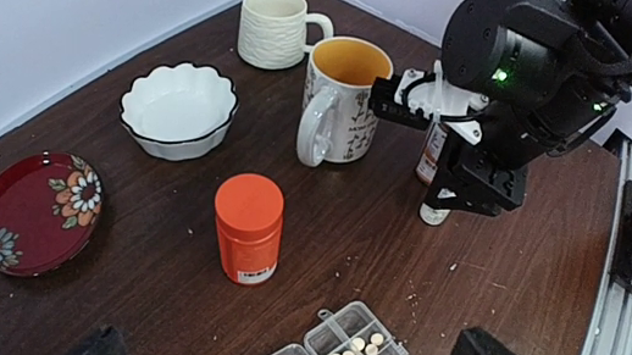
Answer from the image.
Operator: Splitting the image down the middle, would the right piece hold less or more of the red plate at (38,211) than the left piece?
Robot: less
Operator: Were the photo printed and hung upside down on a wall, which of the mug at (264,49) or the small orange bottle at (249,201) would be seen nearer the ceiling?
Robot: the small orange bottle
